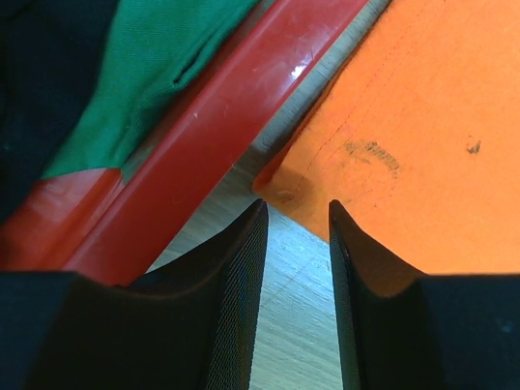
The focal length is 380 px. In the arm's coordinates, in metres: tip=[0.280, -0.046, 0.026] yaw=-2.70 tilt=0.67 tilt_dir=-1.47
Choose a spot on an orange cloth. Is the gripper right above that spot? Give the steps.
Orange cloth: at (462, 135)
Spot straight below the gripper: (288, 198)
Error right in the image ≈ 0.083 m
Error up in the image ≈ 0.023 m
Image right, in the arm's axes = (cos(yaw), sin(yaw)) = (cos(-2.70), sin(-2.70)) = (-0.904, -0.427)
Image up, in the arm's axes = (-sin(yaw), cos(yaw)) = (0.427, -0.904)
Move = error right × image right + error up × image up = 0.083 × (-0.904, -0.427) + 0.023 × (0.427, -0.904) = (-0.065, -0.056) m
Target = tip + move = (0.280, -0.046) + (-0.065, -0.056) = (0.215, -0.102) m
Distance to move = √((-0.065)² + (-0.056)²) = 0.086 m
Lined up (within 0.02 m)? 0.086 ≥ 0.02, so no
